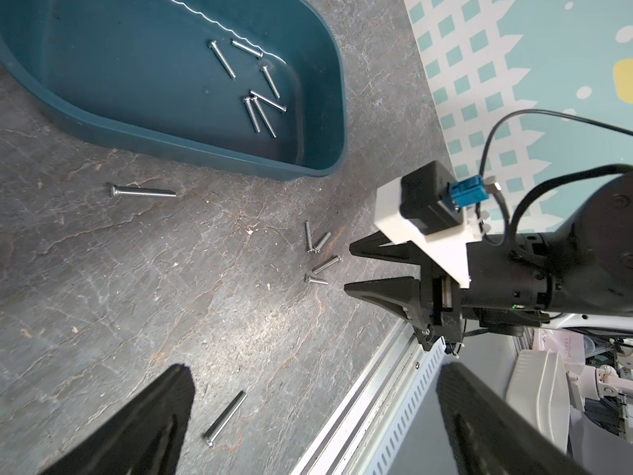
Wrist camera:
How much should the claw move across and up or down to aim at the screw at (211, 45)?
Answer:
left by 93 millimeters / up by 121 millimeters
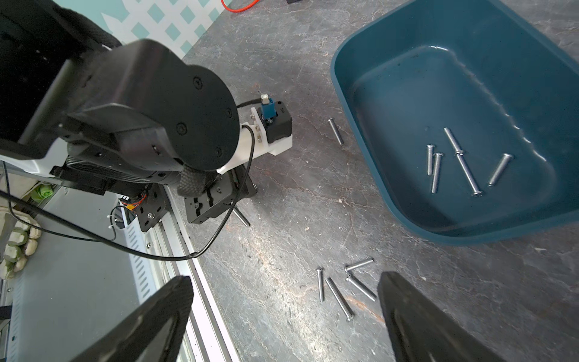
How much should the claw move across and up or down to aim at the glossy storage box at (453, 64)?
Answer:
right by 211 millimeters / up by 90 millimeters
